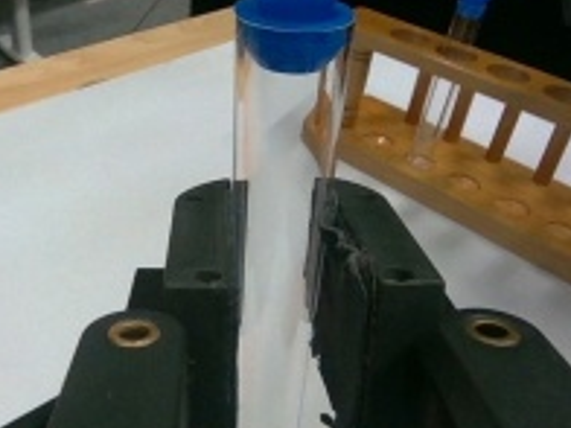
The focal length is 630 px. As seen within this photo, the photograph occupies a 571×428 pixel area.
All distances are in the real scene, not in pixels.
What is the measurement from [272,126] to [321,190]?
0.43 inches

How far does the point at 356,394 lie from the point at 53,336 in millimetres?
221

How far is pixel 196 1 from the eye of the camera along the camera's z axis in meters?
1.57

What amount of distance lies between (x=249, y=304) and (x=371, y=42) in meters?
0.31

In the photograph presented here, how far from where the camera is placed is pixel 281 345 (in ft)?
0.29

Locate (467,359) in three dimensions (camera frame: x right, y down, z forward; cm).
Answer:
(1.9, 1.5, 6.9)

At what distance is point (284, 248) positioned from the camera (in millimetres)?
79

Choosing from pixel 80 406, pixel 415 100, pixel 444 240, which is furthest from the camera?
pixel 415 100

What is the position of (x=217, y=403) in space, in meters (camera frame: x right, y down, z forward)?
(-0.009, 0.025, 0.085)

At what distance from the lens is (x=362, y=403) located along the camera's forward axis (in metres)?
0.08

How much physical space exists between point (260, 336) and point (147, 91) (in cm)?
39.6

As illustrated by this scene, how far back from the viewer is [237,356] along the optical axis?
8.4 centimetres

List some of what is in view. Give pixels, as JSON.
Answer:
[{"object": "clear test tube", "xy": [284, 225]}, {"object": "wooden rack", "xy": [543, 141]}]

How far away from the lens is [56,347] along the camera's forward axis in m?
0.26

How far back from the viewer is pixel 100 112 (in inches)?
16.65

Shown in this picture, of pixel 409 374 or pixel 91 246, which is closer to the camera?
pixel 409 374

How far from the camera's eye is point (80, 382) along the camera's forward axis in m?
0.06
